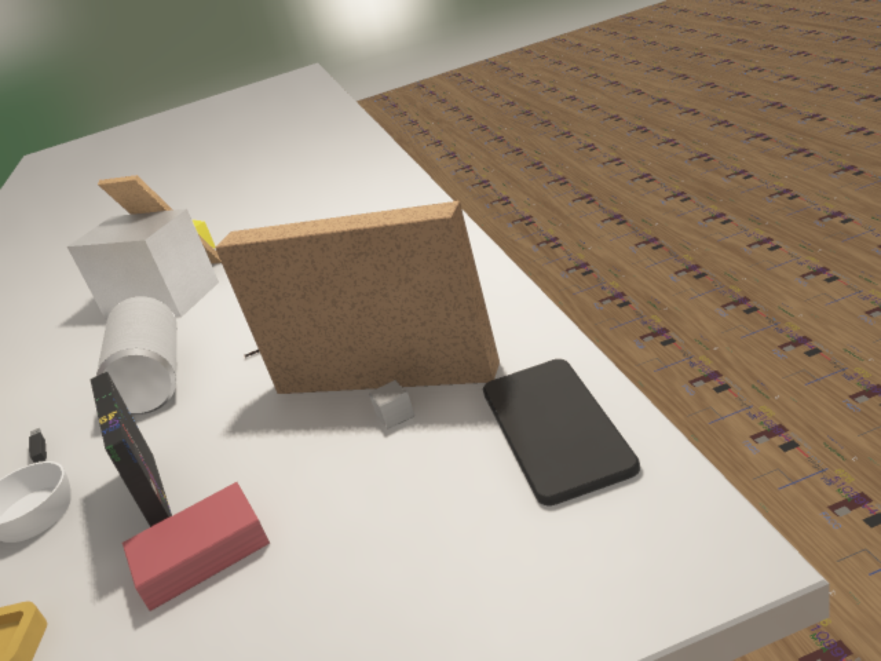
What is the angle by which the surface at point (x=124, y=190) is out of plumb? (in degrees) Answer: 27
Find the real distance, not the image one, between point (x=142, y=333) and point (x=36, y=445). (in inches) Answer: 5
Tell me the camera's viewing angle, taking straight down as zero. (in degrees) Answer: 60
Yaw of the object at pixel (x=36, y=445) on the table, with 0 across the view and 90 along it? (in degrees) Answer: 63
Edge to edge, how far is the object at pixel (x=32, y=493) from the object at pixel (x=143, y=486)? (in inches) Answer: 2
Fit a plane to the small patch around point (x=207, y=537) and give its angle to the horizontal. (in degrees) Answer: 1
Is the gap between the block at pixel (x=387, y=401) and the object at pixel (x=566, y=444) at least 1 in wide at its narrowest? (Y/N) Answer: Y
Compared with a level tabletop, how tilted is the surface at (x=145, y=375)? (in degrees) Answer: 90
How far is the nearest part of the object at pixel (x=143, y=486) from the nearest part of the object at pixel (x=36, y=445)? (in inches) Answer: 4
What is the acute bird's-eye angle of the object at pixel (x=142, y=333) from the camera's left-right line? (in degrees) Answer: 74
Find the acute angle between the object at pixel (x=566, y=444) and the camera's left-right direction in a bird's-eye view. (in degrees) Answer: 77
